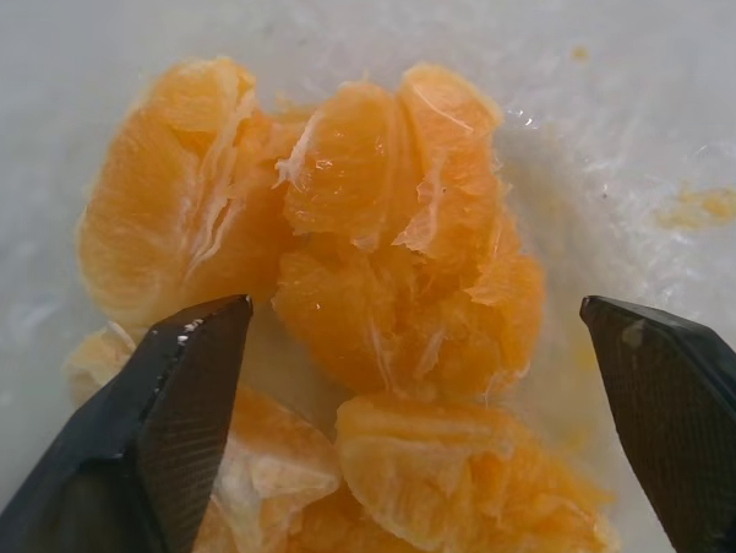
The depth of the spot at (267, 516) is 9.2 cm.
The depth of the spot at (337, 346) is 10.2 cm.
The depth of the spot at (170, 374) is 6.6 cm.
